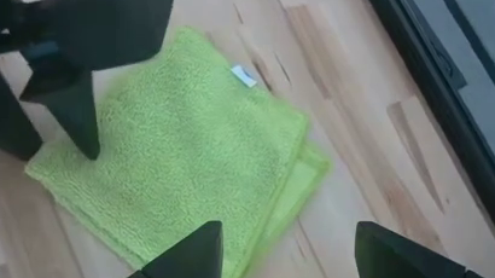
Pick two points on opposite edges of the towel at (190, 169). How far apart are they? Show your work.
Physical span ≈ 16.1 cm
Endpoints: (100, 99), (279, 238)
Span in pixels = √((279 − 100)² + (238 − 99)²) = 227 px
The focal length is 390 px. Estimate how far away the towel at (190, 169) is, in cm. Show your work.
Depth = focal length × physical span ÷ span in pixels = 390 × 16.1 ÷ 227 = 27.7 cm
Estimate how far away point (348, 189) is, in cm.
31.4
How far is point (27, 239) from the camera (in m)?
0.235
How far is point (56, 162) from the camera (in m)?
0.250
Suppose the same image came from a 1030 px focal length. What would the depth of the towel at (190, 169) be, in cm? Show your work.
Depth = focal length × physical span ÷ span in pixels = 1030 × 16.1 ÷ 227 = 73.1 cm
